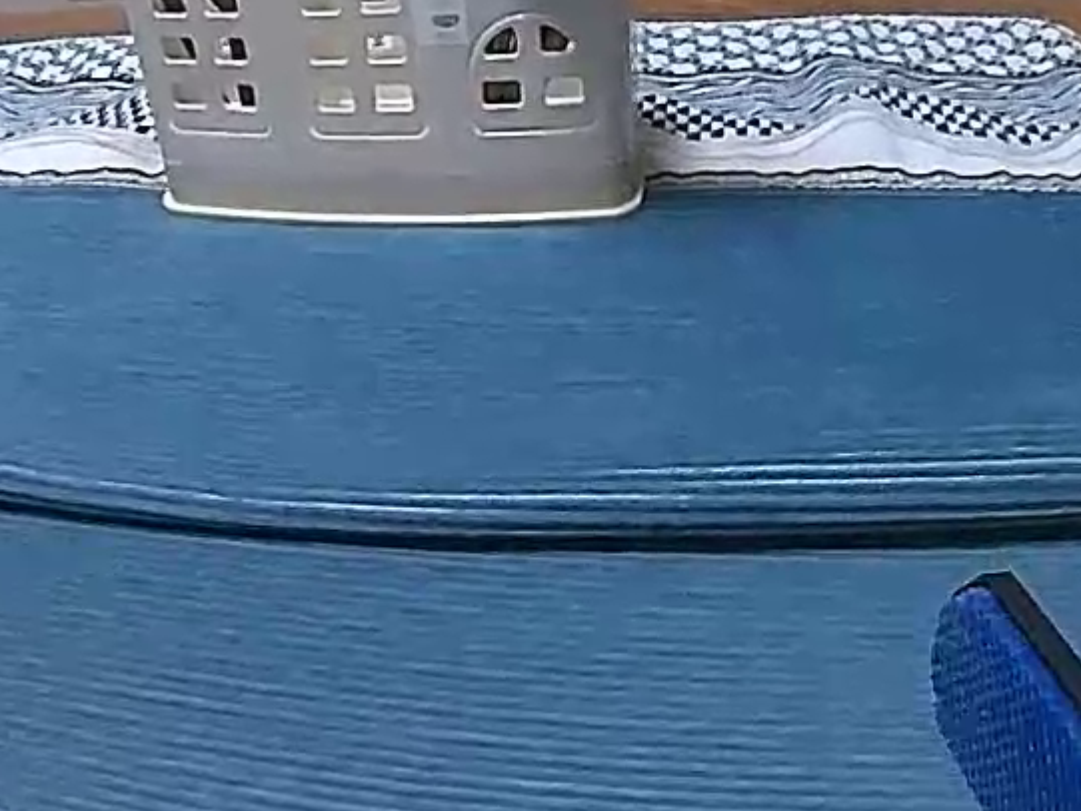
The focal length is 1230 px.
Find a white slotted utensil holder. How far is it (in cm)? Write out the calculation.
Pixel: (338, 44)
Edge pixels: (131, 32), (630, 9)
Apparent span = √((630 − 131)² + (32 − 9)²) = 500 px
Physical span ≈ 18.9 cm
Depth = focal length × physical span ÷ apparent span = 1230 × 18.9 ÷ 500 = 46.5 cm
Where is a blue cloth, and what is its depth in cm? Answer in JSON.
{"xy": [728, 360], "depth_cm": 37.5}
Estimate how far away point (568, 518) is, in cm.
32.0
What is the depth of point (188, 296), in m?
0.44
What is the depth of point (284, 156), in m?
0.47
